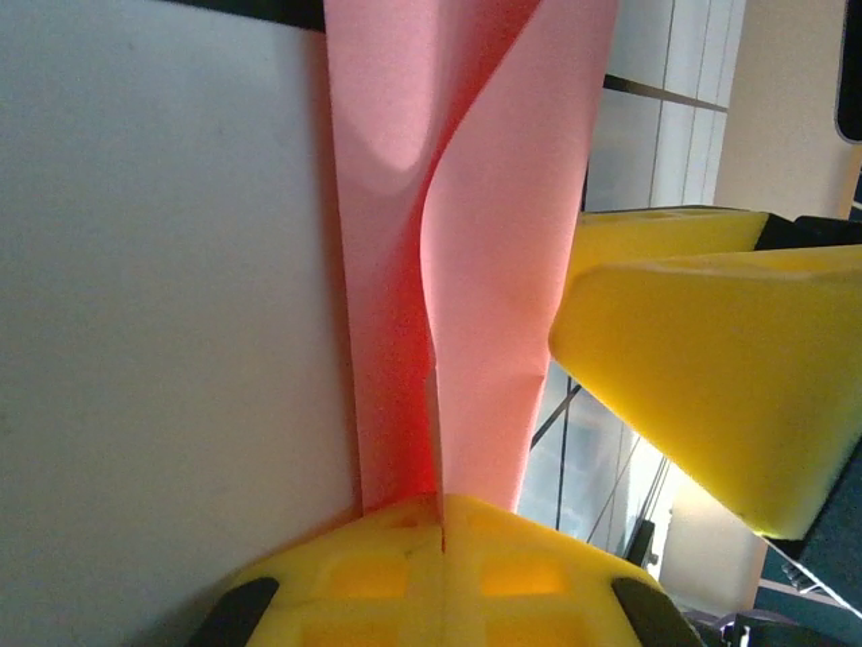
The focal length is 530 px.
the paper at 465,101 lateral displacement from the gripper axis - Right 0.4 cm.
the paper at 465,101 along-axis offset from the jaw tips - 1.6 cm.
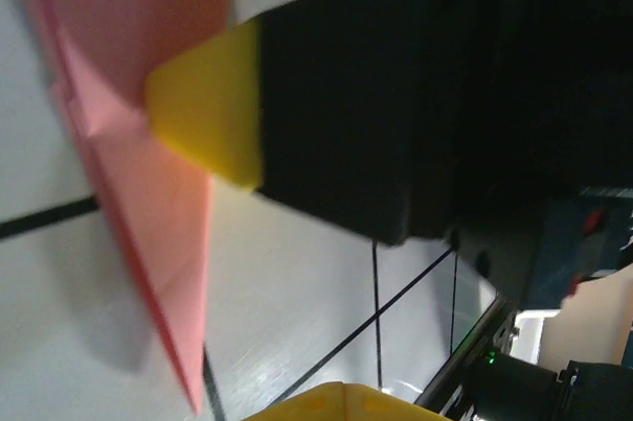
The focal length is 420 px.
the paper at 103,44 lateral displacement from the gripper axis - Left 5.3 cm.
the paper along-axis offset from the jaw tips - 3.4 cm.
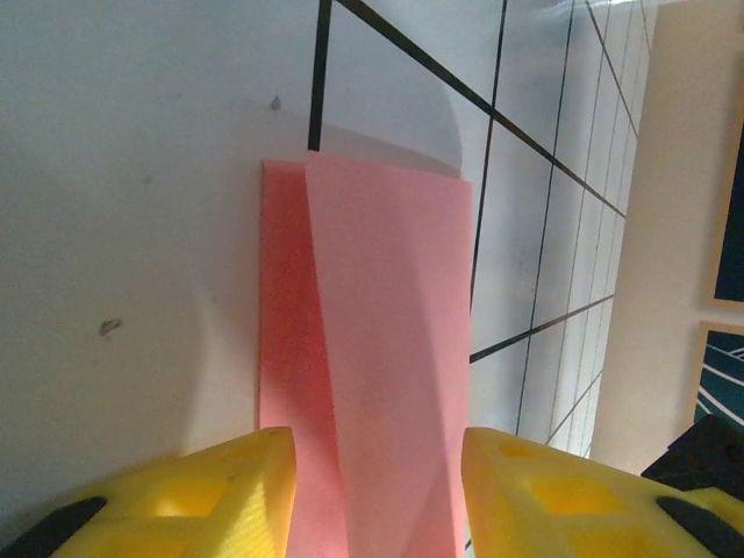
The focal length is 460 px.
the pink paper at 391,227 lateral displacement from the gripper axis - Right 0.4 cm.
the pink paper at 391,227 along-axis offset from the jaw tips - 5.0 cm.
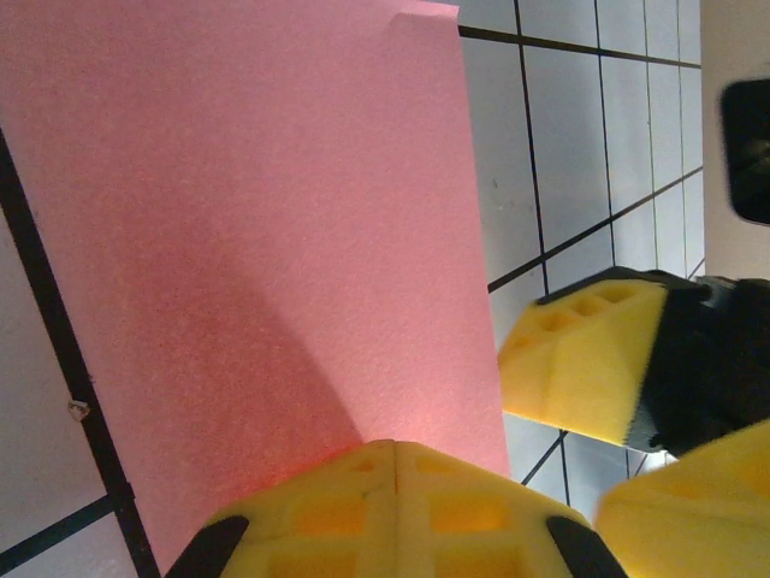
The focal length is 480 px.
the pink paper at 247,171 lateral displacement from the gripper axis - Left 3.5 cm.
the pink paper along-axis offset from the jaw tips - 4.8 cm.
